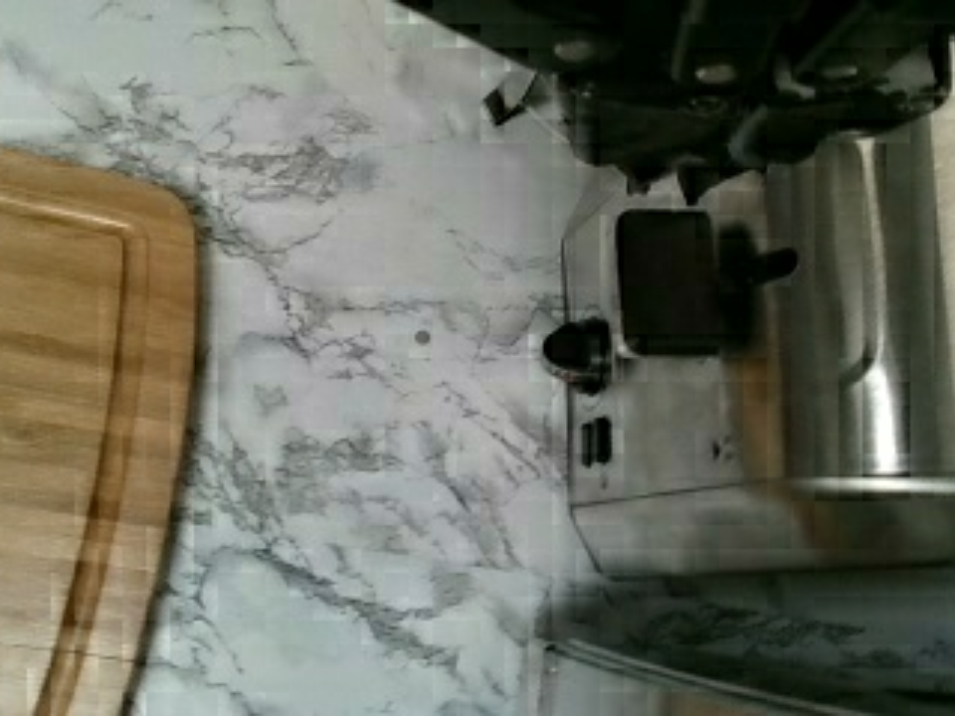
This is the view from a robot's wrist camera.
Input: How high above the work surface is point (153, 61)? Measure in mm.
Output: It's 0mm up.
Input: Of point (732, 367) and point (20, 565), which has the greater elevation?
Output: Point (732, 367) is higher.
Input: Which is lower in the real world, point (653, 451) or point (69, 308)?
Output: It's point (69, 308).
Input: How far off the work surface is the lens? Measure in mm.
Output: It's 362mm up.
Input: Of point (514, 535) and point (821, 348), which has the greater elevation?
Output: Point (821, 348) is higher.
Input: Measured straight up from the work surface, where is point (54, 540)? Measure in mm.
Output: It's 18mm up.
